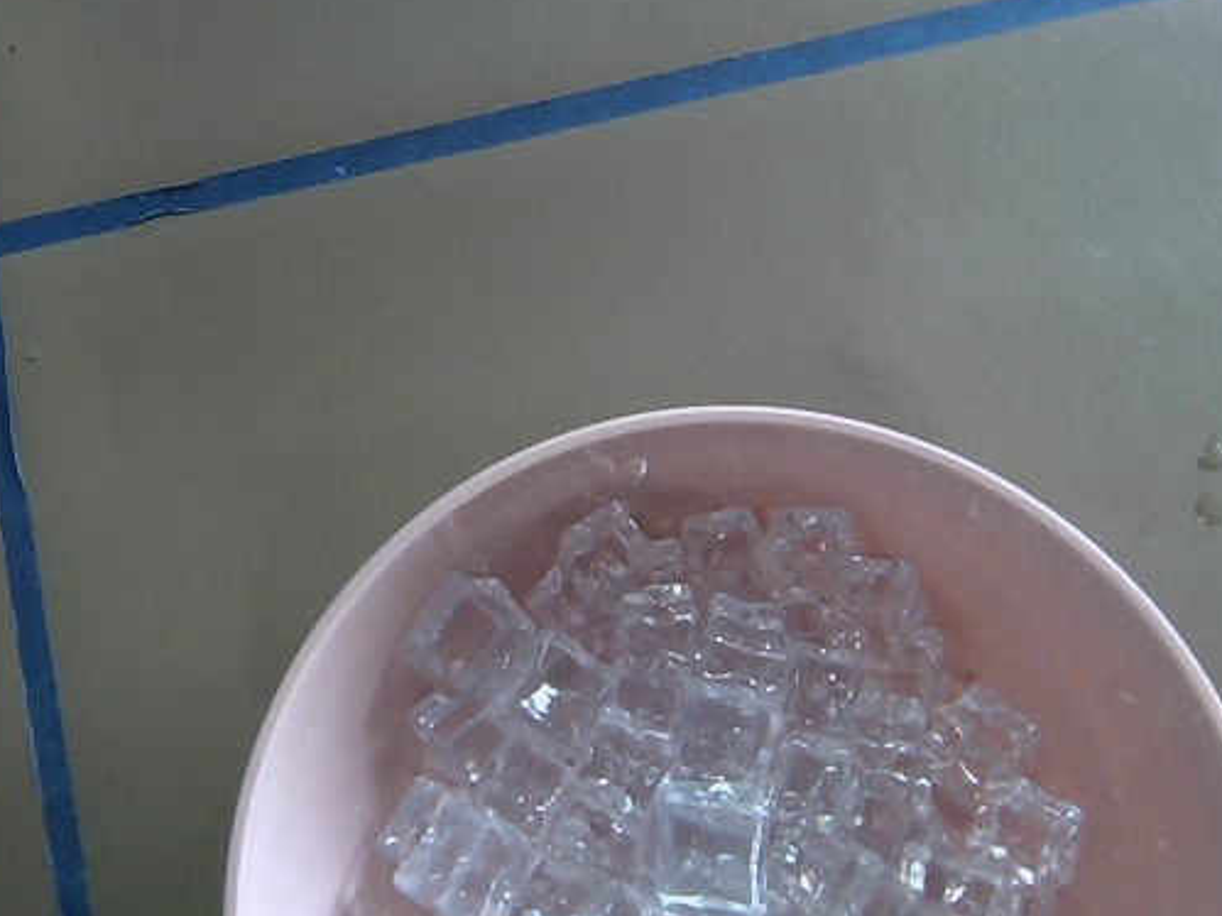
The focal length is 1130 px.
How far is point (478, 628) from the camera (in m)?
0.283
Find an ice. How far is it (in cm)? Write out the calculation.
Location: (464, 630)
Edges: (424, 679), (504, 586)
Size in pixels = sqrt((504 - 424)**2 + (679 - 586)**2) = 123 px
Real size ~ 3.0 cm
Depth = focal length * real size / size in pixels = 1130 * 3.0 / 123 = 27.6 cm
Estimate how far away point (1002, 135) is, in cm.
32.6
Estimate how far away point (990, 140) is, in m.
0.326
